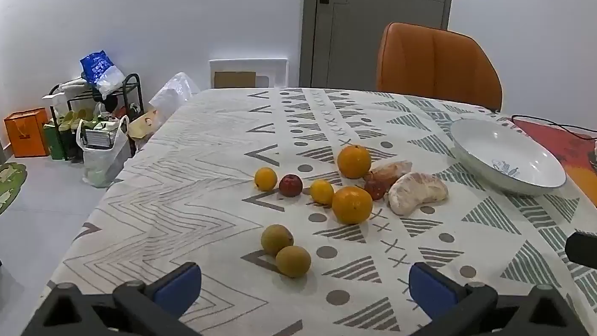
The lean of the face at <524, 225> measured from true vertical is 90°.
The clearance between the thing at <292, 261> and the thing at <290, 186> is 0.095 meters.
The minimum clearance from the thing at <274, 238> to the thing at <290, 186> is 0.073 meters.
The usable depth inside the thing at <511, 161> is 0.034 meters.
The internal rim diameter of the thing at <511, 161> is 0.190 meters.
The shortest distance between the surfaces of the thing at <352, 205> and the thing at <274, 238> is 0.054 meters.
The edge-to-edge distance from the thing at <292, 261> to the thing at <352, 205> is 0.062 meters.
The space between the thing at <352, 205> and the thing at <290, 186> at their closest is 0.046 meters.
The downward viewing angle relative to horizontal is 32°.
